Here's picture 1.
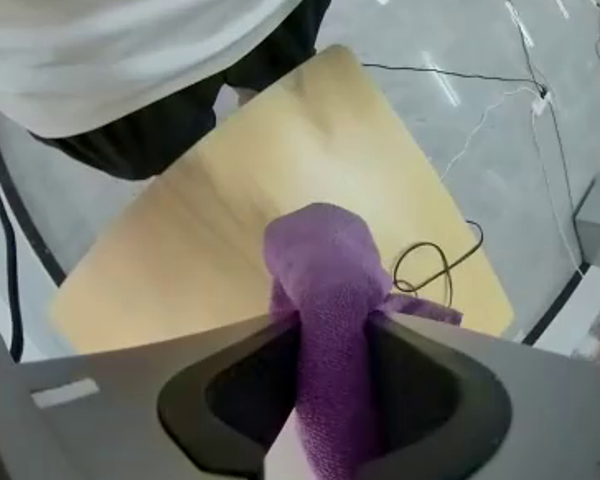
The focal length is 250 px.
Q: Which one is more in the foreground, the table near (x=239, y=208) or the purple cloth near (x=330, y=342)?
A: the purple cloth
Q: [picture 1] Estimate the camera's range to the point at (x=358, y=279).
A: about 0.101 meters
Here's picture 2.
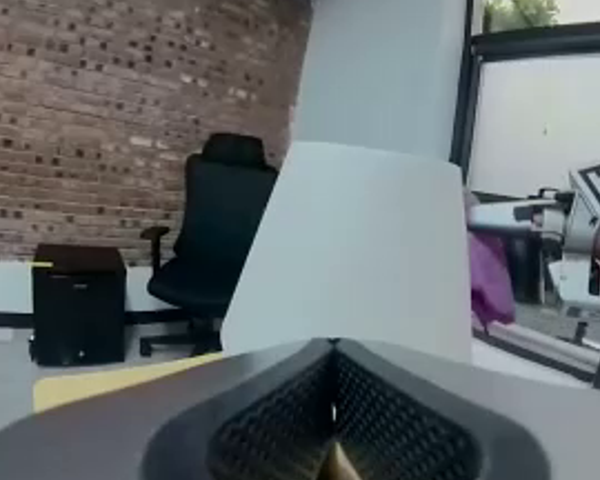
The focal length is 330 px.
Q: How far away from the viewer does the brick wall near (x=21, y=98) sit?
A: about 1.320 meters
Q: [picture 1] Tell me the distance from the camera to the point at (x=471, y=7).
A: about 0.778 meters
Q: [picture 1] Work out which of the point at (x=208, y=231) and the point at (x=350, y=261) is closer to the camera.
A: the point at (x=350, y=261)
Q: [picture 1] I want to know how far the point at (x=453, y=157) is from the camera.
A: about 1.014 meters
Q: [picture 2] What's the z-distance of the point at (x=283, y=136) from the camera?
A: about 2.276 meters
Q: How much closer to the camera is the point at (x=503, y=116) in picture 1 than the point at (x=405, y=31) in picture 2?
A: 0.572 meters
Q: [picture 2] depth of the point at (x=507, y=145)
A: about 1.414 meters
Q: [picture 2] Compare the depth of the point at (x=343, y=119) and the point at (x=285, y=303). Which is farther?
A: the point at (x=343, y=119)
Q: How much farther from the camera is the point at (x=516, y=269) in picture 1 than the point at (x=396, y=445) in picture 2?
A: 1.150 meters
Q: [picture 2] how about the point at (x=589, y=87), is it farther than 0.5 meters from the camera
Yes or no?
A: yes
